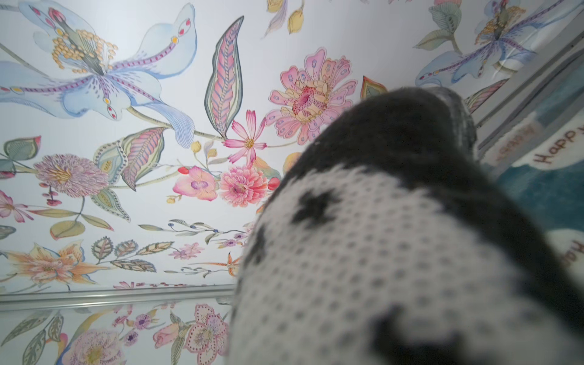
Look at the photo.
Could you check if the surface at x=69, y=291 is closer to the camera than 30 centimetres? no
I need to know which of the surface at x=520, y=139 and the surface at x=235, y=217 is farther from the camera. the surface at x=235, y=217
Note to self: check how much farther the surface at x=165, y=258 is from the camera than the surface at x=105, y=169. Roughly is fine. approximately 22 centimetres
